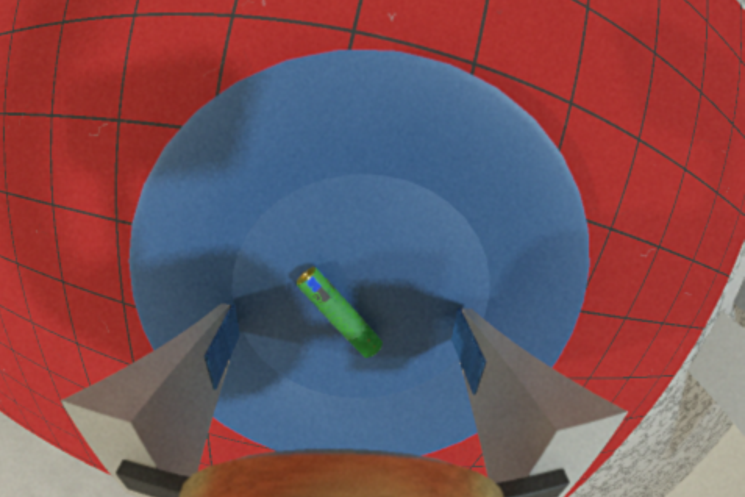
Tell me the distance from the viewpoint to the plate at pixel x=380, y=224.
approximately 12.7 cm
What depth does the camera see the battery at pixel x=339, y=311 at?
approximately 13.0 cm
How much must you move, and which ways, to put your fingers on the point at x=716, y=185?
right 21.8 cm, up 7.1 cm, forward 0.6 cm
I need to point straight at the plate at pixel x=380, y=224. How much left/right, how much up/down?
right 1.3 cm, up 4.3 cm
